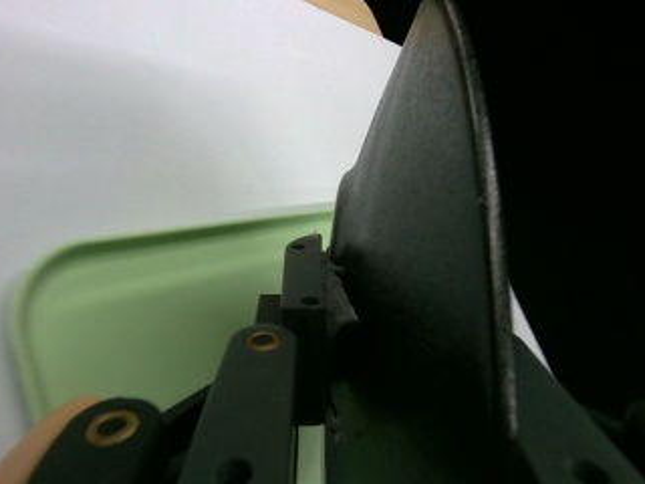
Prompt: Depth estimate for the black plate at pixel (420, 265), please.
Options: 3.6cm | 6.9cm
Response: 6.9cm

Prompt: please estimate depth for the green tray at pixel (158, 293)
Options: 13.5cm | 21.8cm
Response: 21.8cm

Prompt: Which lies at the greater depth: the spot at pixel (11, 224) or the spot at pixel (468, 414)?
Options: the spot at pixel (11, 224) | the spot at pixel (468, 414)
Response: the spot at pixel (11, 224)

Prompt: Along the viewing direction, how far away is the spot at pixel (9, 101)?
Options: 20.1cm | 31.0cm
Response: 20.1cm

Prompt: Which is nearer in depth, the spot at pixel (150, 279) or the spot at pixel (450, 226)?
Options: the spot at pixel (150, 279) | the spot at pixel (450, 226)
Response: the spot at pixel (450, 226)

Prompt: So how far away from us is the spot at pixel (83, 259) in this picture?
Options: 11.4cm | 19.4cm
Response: 19.4cm

